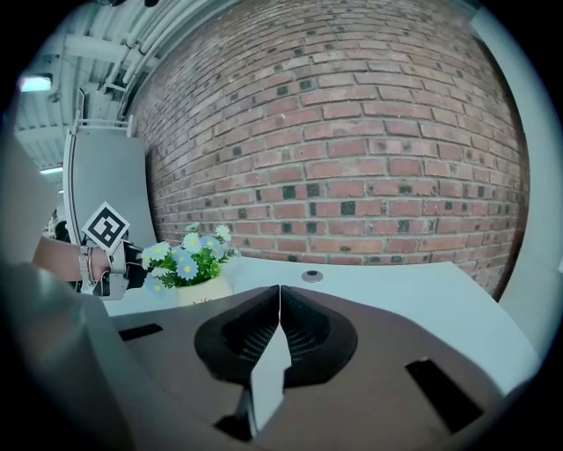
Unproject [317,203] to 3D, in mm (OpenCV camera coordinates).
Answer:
(111, -66, 400)

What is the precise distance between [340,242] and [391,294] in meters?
0.208

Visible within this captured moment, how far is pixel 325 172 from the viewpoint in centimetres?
37.0

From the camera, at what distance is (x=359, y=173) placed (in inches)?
13.24

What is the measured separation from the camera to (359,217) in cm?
36.5

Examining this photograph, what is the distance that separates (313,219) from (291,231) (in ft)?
0.279

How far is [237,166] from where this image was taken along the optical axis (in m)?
0.462

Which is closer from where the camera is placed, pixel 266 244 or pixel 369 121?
pixel 369 121

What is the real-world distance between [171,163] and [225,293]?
2.601 feet

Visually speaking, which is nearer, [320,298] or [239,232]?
[320,298]

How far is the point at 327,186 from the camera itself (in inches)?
14.86

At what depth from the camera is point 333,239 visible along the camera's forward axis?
1.336 feet

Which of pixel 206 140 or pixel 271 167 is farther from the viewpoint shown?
pixel 206 140

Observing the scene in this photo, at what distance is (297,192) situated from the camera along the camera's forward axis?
41.3cm

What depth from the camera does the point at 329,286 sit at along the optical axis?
308mm

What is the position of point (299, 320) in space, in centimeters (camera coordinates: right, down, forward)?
(1.3, 6.5, 7.9)

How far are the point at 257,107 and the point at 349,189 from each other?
42.2 centimetres

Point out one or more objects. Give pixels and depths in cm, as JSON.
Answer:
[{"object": "flowers", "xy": [188, 255], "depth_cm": 20.9}]
